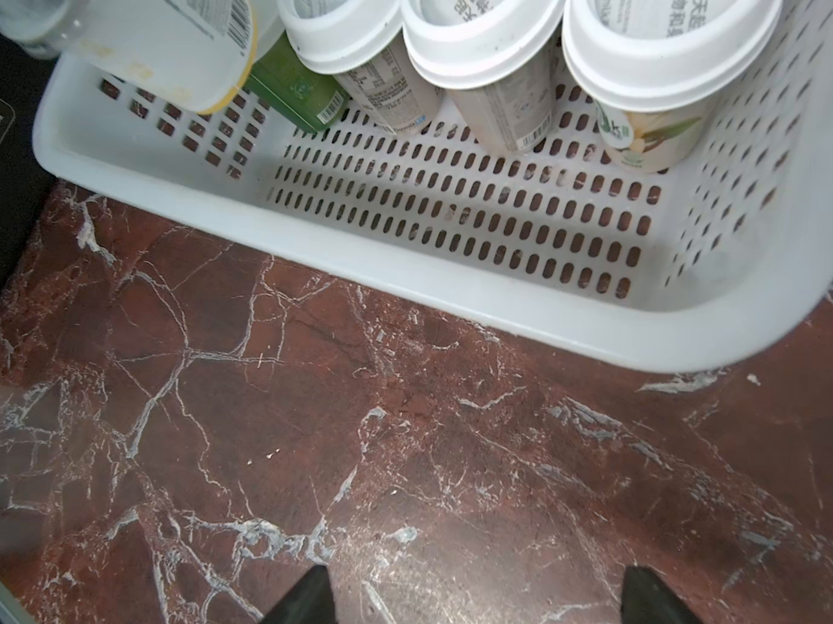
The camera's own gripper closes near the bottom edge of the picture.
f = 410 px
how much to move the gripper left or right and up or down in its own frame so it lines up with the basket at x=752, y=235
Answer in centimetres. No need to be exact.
Right 7 centimetres, up 7 centimetres

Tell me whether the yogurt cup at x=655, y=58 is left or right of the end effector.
Right

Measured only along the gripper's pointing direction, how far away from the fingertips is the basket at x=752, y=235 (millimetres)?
About 43 millimetres

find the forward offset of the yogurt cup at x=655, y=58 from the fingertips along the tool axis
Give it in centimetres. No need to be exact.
About 10 centimetres

